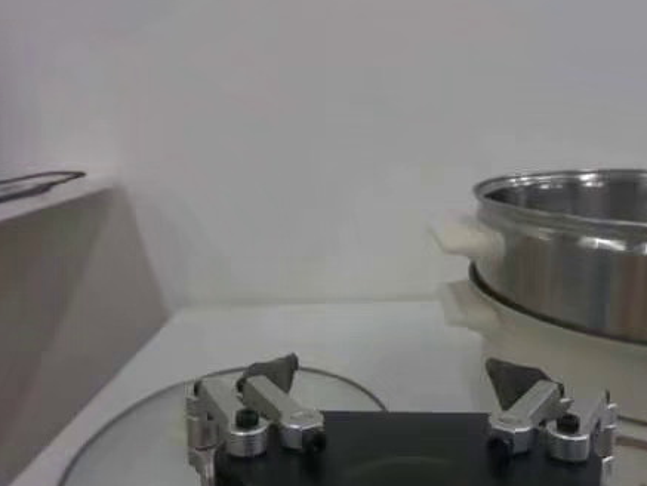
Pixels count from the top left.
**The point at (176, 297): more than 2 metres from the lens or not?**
no

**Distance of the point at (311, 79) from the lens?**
That's 67.4 centimetres.

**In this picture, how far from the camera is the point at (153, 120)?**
71.3 centimetres or so.

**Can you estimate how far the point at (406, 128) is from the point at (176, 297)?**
Roughly 43.5 centimetres in a straight line.

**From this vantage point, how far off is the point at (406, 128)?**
67.7 centimetres.

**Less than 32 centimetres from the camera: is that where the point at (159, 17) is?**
no

